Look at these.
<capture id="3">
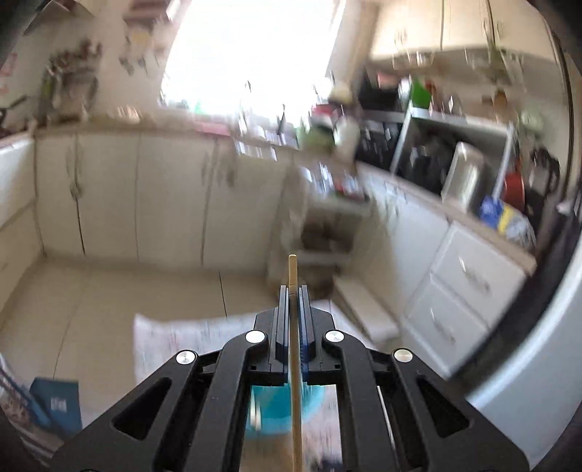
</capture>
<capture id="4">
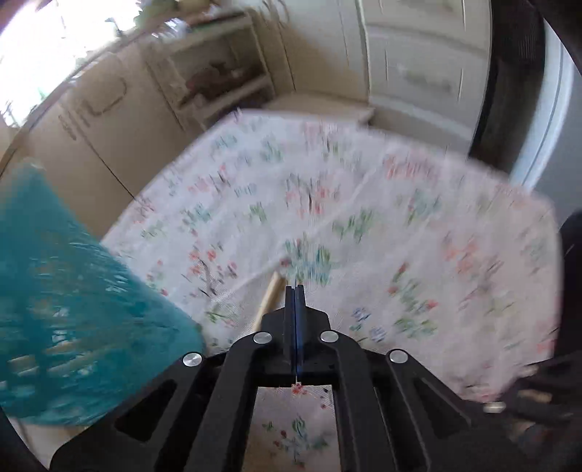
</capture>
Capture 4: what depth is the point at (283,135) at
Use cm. About 26.4 cm
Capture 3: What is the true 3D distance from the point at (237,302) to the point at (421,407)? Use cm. About 113.9 cm
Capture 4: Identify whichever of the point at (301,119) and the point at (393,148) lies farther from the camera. The point at (301,119)
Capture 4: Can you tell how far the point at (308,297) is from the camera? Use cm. About 15.3 cm
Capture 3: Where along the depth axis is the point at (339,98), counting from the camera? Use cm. About 121.8 cm
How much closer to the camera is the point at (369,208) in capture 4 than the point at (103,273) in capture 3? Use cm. 73.4 cm
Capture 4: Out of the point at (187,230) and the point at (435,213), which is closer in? The point at (435,213)
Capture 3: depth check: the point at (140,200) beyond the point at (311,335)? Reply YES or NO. YES
